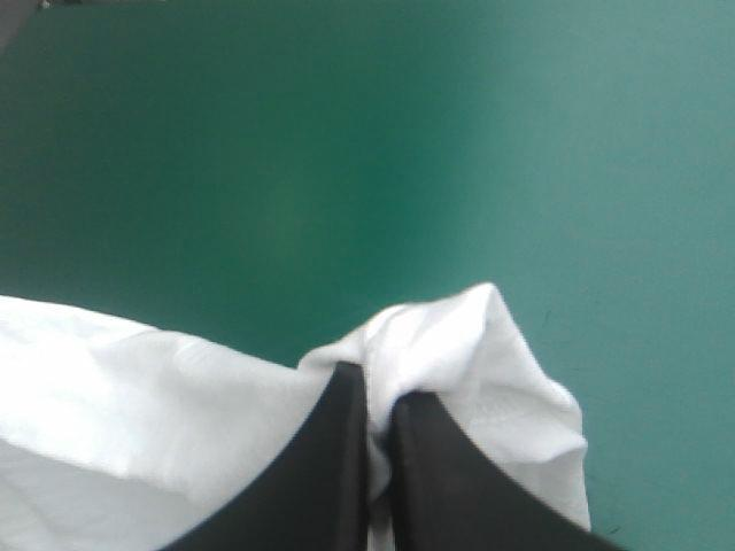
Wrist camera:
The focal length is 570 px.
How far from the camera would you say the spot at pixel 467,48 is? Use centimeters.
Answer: 59.4 cm, roughly.
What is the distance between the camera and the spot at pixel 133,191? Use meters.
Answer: Approximately 0.627 m.
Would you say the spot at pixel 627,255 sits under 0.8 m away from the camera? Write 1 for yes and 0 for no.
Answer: 1
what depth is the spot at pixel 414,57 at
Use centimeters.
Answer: Maybe 60.8 cm.
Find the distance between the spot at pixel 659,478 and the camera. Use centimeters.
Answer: Around 36.9 cm.
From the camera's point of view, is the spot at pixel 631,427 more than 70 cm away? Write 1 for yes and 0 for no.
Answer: 0
